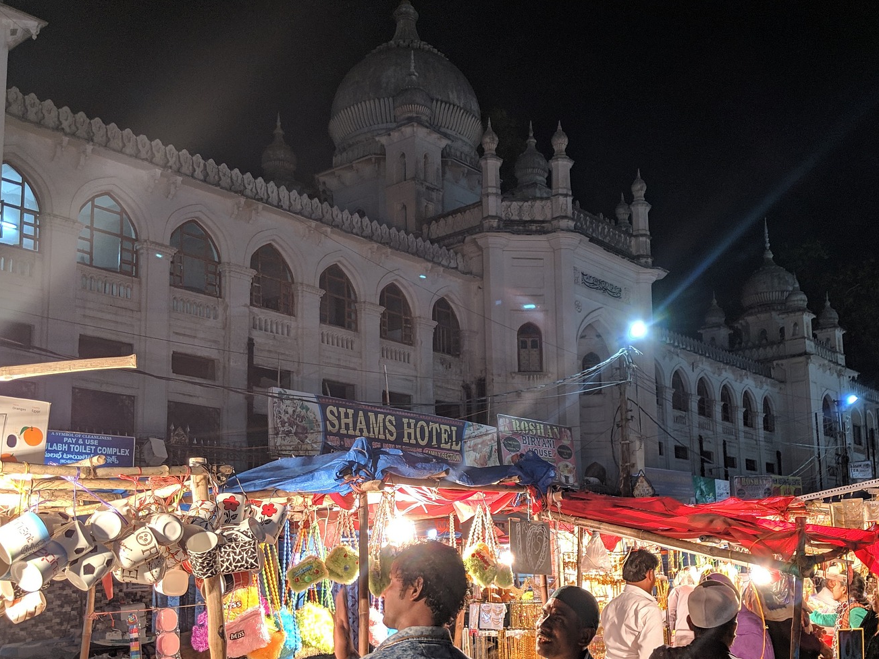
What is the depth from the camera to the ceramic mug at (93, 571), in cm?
394.3
